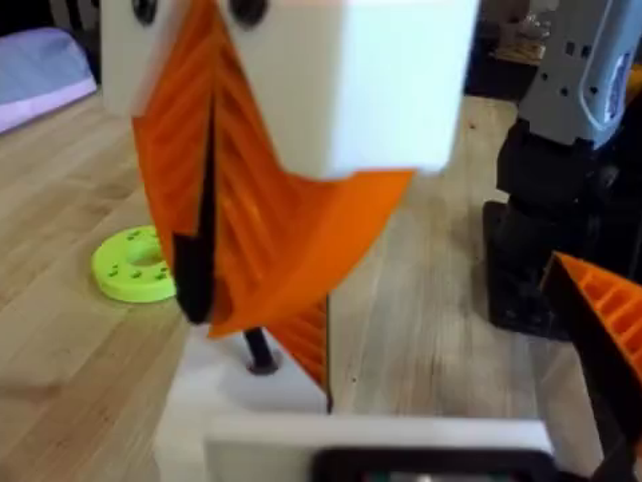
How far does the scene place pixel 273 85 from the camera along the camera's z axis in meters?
0.092

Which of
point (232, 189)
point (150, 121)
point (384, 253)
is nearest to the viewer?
point (232, 189)

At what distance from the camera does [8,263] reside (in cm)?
42.8

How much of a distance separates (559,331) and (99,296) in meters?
0.377

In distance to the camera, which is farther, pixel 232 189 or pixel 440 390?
pixel 440 390

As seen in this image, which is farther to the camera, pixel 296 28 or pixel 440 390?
pixel 440 390

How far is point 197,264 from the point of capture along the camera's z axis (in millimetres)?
136

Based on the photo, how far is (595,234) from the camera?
0.394 m

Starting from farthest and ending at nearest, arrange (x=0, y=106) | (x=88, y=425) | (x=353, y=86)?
(x=0, y=106)
(x=88, y=425)
(x=353, y=86)

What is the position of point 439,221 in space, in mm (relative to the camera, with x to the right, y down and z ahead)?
(130, -21, 533)

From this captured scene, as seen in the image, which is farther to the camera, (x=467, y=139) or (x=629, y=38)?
(x=467, y=139)

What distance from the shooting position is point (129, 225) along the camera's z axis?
487 millimetres

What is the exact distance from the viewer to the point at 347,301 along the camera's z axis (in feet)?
1.374

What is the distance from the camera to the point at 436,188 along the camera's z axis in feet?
1.952

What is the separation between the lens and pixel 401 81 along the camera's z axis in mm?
85

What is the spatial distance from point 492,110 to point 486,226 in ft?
1.272

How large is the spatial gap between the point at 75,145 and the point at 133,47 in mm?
548

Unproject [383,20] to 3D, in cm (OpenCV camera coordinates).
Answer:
(1.0, -3.6, 7.9)

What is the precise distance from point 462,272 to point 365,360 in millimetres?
151

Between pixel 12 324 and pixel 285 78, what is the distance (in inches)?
14.77

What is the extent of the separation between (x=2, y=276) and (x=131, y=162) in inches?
8.63

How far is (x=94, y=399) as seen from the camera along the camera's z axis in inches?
12.76

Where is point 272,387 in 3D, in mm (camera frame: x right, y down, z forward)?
(-11, 33, 108)
